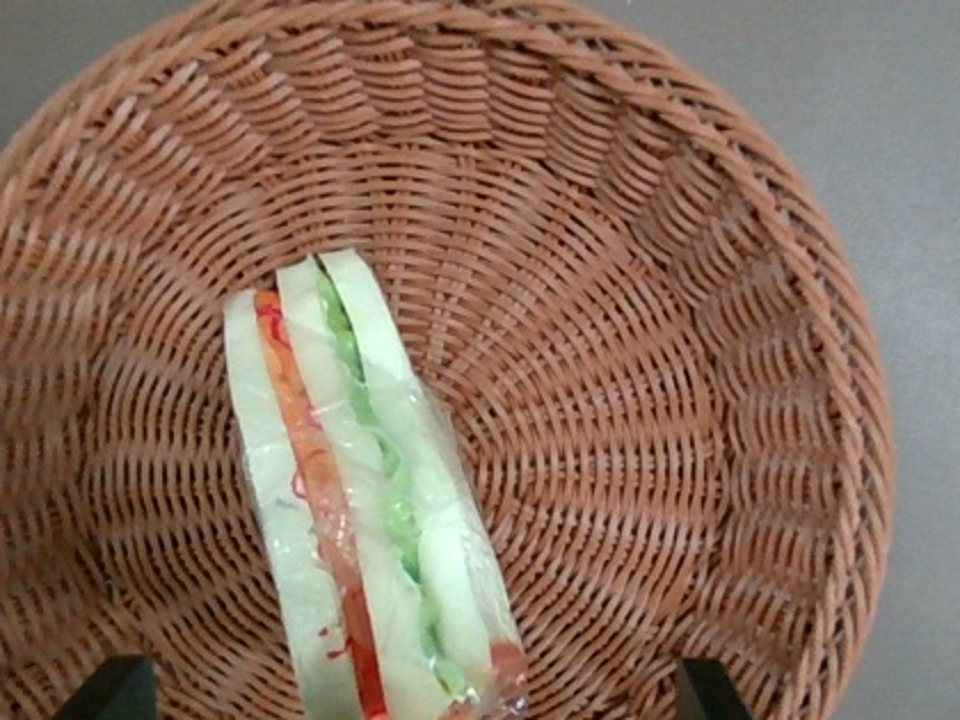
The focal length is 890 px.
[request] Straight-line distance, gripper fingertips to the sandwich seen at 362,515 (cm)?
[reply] Around 6.3 cm to the sandwich seen at 362,515.
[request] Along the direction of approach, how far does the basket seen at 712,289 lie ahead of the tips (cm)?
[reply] I'd say 12.9 cm.
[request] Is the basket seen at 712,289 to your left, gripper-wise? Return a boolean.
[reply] False
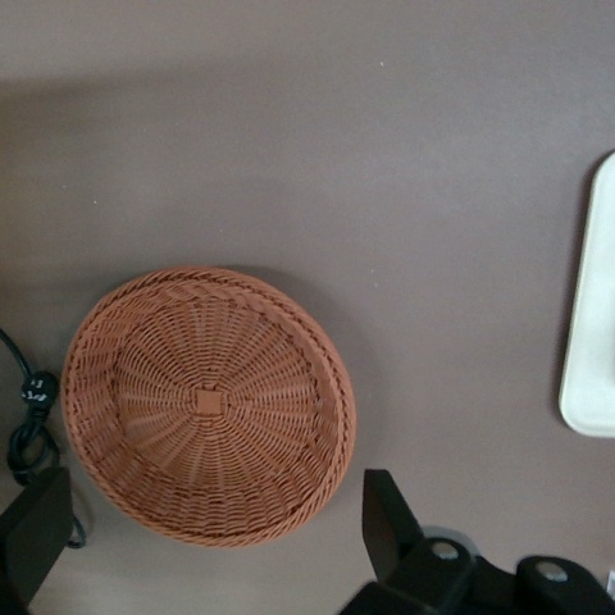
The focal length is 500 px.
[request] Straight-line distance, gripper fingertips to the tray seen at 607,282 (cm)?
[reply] Around 44.0 cm to the tray seen at 607,282.
